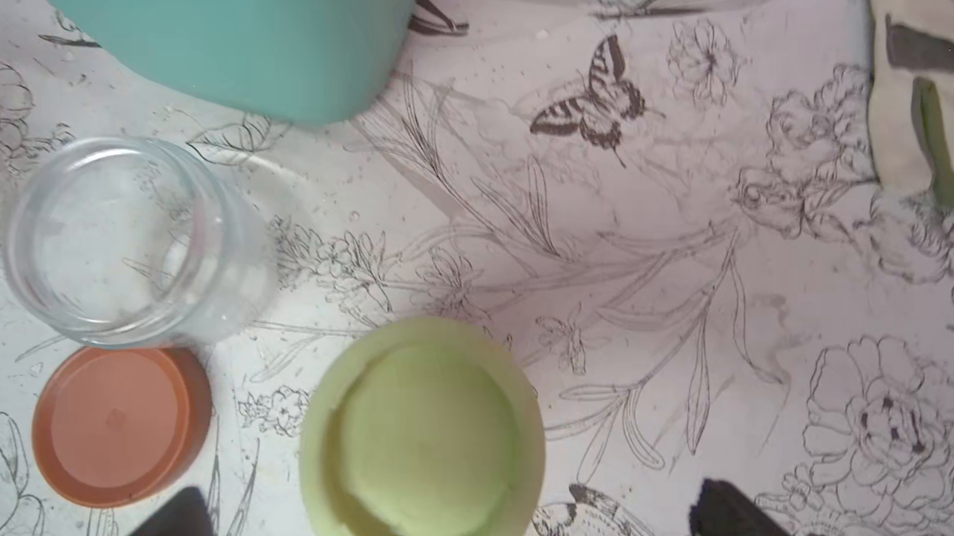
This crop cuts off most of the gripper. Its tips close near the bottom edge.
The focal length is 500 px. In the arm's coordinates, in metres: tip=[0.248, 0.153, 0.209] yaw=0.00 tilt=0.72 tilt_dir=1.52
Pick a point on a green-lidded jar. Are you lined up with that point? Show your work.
Green-lidded jar: pixel (421, 457)
Going straight down, the gripper lands at: (444, 456)
Offset right in the picture ≈ -0.008 m
Offset up in the picture ≈ 0.000 m
Picture right, in the arm's axes = (cos(yaw), sin(yaw)) = (cos(0.00), sin(0.00)) = (1.000, 0.000)
Picture up, in the arm's axes = (-sin(yaw), cos(yaw)) = (0.000, 1.000)
Move = offset right × picture right + offset up × picture up = -0.008 × (1.000, 0.000) + 0.000 × (0.000, 1.000) = (-0.008, 0.000) m
Target = tip + move = (0.248, 0.153) + (-0.008, 0.000) = (0.240, 0.153) m
Distance to move = √((-0.008)² + 0.000²) = 0.008 m
Lined up (within 0.02 m)? 0.008 < 0.02, so yes
